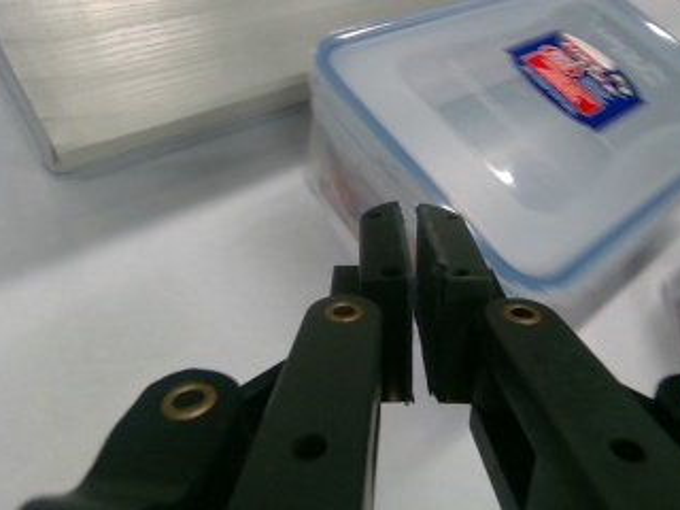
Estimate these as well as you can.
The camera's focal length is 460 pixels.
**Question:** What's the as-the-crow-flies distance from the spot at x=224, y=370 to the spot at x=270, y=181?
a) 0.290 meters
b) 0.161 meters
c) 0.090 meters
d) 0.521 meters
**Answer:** c) 0.090 meters

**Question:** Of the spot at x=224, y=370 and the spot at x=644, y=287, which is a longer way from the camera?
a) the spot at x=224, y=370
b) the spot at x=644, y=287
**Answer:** b) the spot at x=644, y=287

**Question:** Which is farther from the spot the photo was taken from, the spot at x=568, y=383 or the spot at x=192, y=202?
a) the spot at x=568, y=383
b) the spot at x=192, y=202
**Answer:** b) the spot at x=192, y=202

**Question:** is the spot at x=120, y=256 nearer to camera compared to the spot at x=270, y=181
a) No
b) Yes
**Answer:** b) Yes

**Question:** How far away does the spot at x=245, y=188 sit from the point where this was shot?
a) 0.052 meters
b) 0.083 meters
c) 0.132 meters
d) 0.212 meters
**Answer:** d) 0.212 meters

